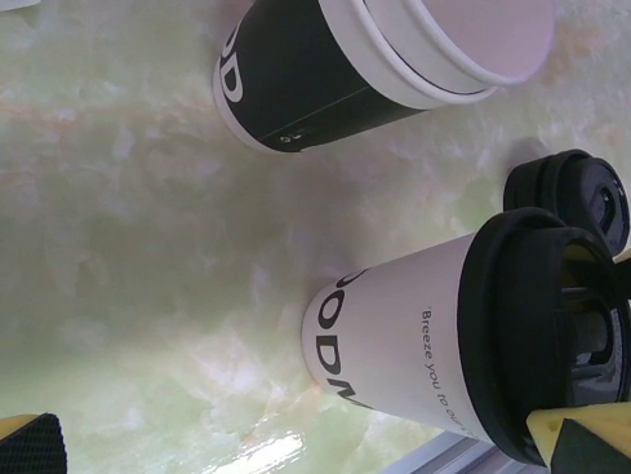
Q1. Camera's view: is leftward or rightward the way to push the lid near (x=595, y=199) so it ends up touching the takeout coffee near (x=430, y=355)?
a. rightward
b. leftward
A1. b

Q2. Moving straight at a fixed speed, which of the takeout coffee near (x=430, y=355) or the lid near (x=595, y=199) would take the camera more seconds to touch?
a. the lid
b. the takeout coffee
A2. a

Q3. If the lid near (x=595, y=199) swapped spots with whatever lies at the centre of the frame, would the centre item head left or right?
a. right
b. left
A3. a

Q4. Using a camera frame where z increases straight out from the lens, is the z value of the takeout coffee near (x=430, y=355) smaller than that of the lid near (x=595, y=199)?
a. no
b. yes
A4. b

